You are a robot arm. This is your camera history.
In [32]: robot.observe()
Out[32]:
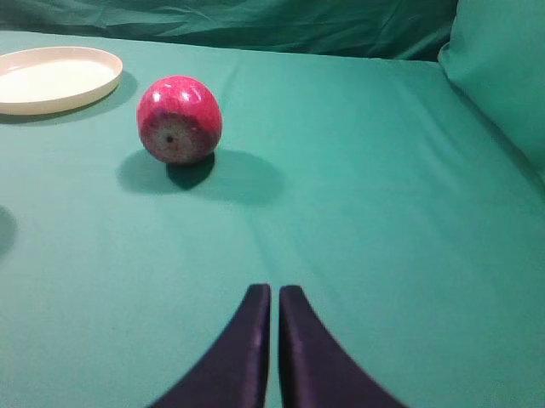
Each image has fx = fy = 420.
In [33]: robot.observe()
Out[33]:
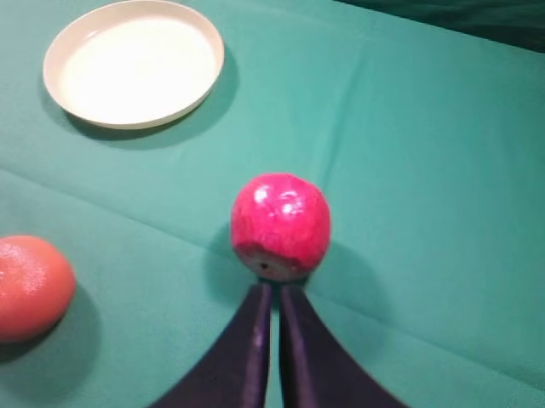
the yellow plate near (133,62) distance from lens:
456 millimetres.
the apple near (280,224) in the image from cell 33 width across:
72 millimetres.
